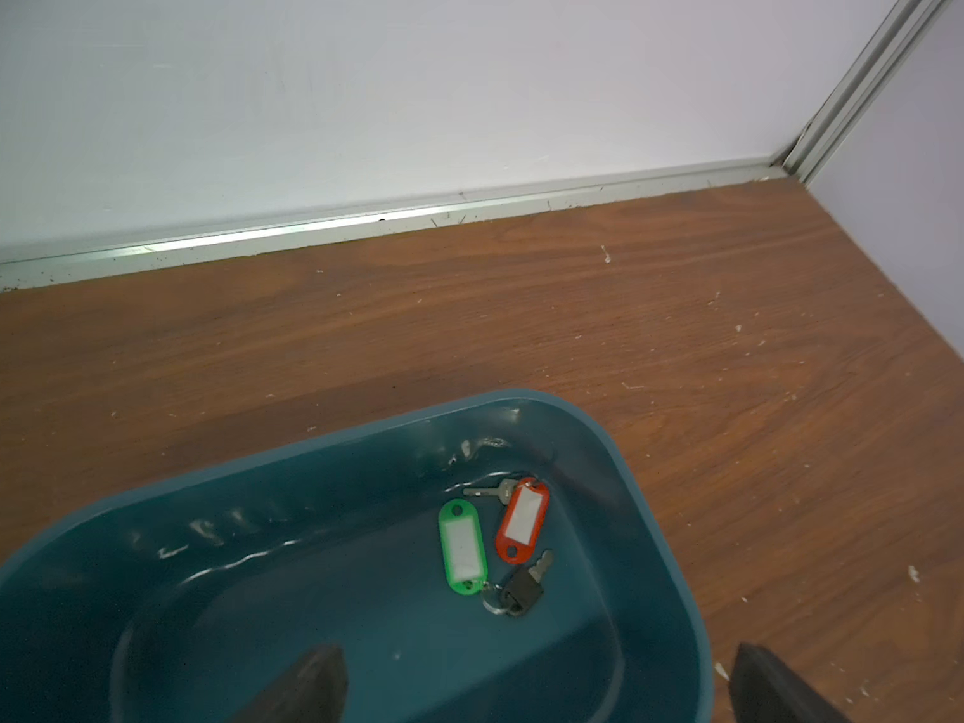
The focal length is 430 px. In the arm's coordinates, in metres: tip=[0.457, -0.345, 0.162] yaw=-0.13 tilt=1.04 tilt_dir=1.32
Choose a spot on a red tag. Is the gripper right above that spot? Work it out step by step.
Red tag: at (530, 498)
Going straight down, the gripper lands at: (470, 677)
Error right in the picture ≈ 0.027 m
Error up in the picture ≈ 0.083 m
Picture right, in the arm's axes = (cos(yaw), sin(yaw)) = (cos(-0.13), sin(-0.13)) = (0.992, -0.130)
Picture up, in the arm's axes = (-sin(yaw), cos(yaw)) = (0.130, 0.992)
Move = error right × picture right + error up × picture up = 0.027 × (0.992, -0.130) + 0.083 × (0.130, 0.992) = (0.038, 0.079) m
Goal = tip + move = (0.457, -0.345) + (0.038, 0.079) = (0.495, -0.266) m
Length of the move = √(0.038² + 0.079²) = 0.088 m
Lined up (within 0.02 m)? 0.088 ≥ 0.02, so no
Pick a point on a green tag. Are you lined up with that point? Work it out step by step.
Green tag: at (459, 516)
Going straight down, the gripper lands at: (470, 677)
Error right in the picture ≈ -0.012 m
Error up in the picture ≈ 0.071 m
Picture right, in the arm's axes = (cos(yaw), sin(yaw)) = (cos(-0.13), sin(-0.13)) = (0.992, -0.130)
Picture up, in the arm's axes = (-sin(yaw), cos(yaw)) = (0.130, 0.992)
Move = error right × picture right + error up × picture up = -0.012 × (0.992, -0.130) + 0.071 × (0.130, 0.992) = (-0.003, 0.072) m
Goal = tip + move = (0.457, -0.345) + (-0.003, 0.072) = (0.454, -0.273) m
Length of the move = √((-0.003)² + 0.072²) = 0.072 m
Lined up (within 0.02 m)? 0.072 ≥ 0.02, so no
